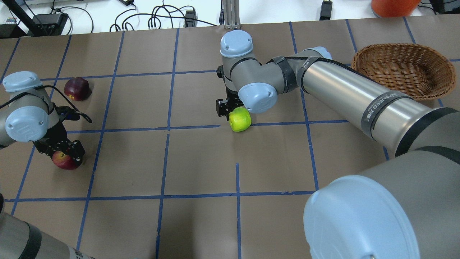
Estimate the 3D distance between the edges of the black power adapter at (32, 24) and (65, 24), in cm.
14.9
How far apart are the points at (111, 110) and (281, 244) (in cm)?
74.8
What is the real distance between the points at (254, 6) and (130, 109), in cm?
77.4
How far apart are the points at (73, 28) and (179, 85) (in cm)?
71.4
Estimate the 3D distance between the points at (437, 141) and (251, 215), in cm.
57.0
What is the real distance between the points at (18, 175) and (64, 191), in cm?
18.4
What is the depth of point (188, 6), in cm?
125.7
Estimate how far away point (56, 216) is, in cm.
78.6
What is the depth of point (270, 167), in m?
0.816
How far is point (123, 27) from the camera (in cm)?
116.2
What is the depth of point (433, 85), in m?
0.888
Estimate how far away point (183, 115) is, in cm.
91.1
